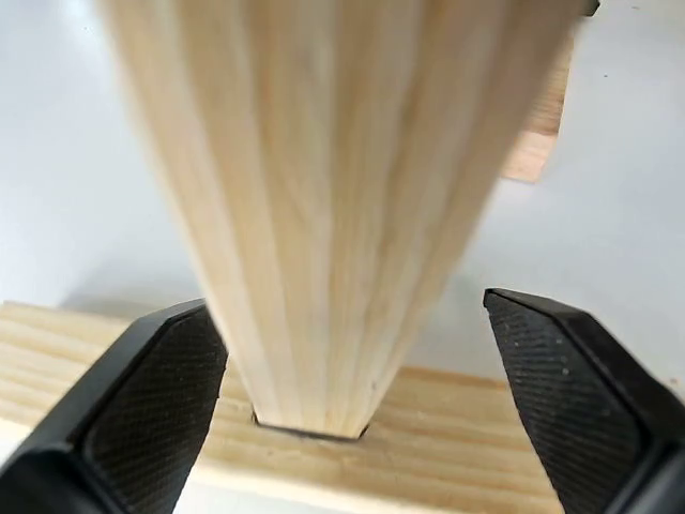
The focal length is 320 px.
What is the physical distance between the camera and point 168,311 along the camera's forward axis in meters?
0.075

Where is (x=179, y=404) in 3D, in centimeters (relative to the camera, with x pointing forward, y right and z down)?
(6.9, -3.7, 2.7)

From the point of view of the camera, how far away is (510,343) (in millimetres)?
86

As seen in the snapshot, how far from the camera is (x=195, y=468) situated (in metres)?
0.083

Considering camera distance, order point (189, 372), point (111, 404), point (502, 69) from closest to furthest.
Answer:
point (502, 69) < point (111, 404) < point (189, 372)

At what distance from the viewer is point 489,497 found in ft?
0.253

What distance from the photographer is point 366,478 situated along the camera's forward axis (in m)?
0.079

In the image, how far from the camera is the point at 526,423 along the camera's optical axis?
0.077 metres

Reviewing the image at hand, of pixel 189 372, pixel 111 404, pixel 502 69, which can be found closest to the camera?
pixel 502 69

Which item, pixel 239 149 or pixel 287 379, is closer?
pixel 239 149

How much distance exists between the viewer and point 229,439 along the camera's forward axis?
8.5 cm

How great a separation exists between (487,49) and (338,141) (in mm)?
16

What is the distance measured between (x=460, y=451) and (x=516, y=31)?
0.084 metres

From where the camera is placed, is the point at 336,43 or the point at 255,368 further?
the point at 255,368

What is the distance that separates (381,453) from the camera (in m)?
0.082

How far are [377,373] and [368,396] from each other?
0.010 m

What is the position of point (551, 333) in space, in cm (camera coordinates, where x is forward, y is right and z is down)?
(6.8, 4.1, 1.2)

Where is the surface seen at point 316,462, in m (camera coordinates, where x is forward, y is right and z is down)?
(0.080, -0.009, 0.045)

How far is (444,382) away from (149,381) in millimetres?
72

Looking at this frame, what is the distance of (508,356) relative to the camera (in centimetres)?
8.6

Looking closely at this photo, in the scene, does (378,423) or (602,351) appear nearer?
(602,351)

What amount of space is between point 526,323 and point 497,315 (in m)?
0.015
